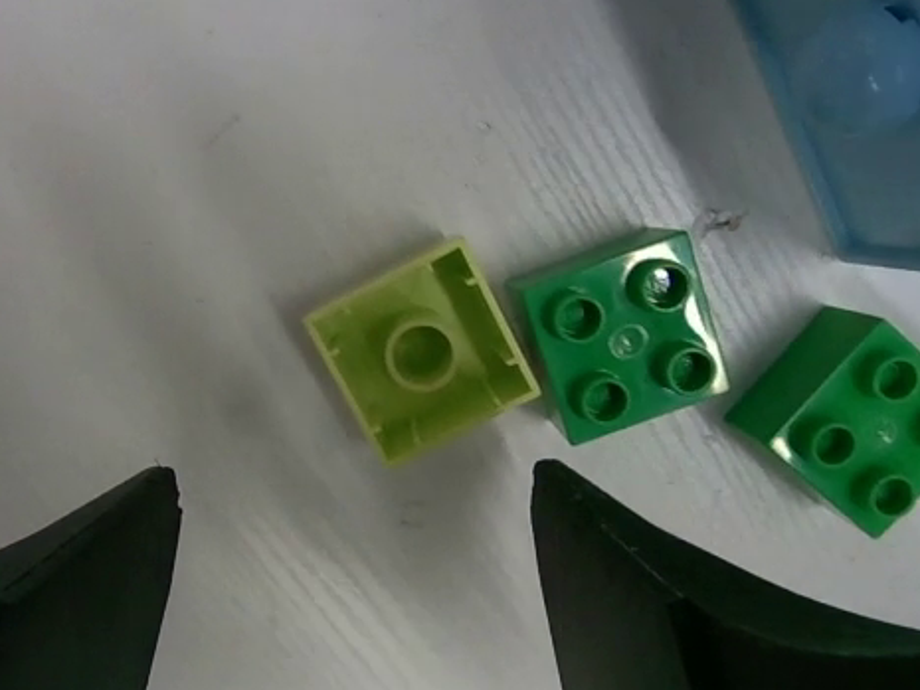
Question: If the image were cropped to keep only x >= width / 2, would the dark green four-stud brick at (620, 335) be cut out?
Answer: No

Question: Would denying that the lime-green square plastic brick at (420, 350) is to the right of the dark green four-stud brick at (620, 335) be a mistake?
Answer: No

